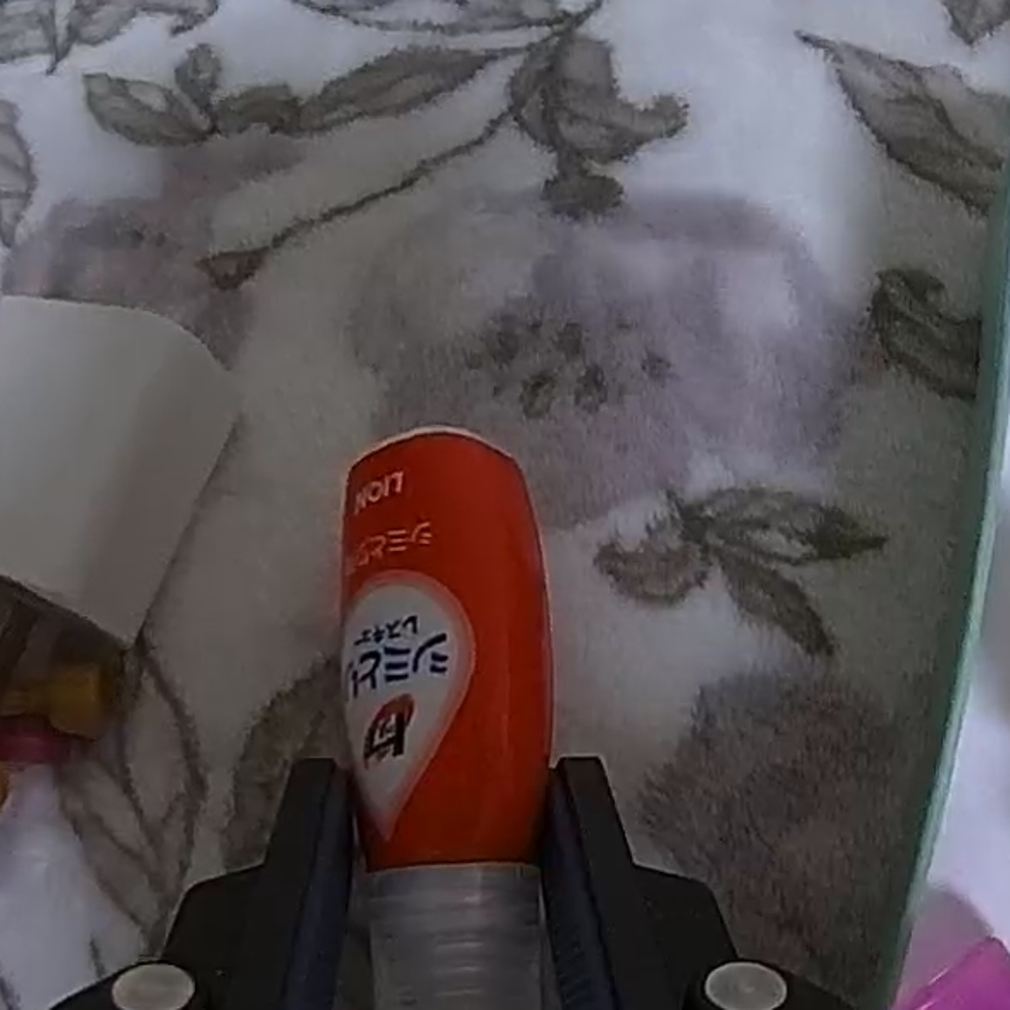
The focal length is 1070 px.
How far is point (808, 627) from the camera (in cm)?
12.9
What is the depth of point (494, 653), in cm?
11.8
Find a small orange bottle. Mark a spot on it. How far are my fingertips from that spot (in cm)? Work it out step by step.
Where the fingertips would meet: at (441, 803), depth ≈ 12.9 cm
Small orange bottle: at (448, 584), depth ≈ 12.0 cm
Ahead = object depth - fingertip depth = 12.0 - 12.9 = -0.9 cm
Right of the fingertips ≈ 0.1 cm
Down from the fingertips ≈ -2.8 cm
Distance = √(ahead² + right² + down²) = √((-0.9)² + 0.1² + (-2.8)²) = 2.9 cm
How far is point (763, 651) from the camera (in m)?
0.129
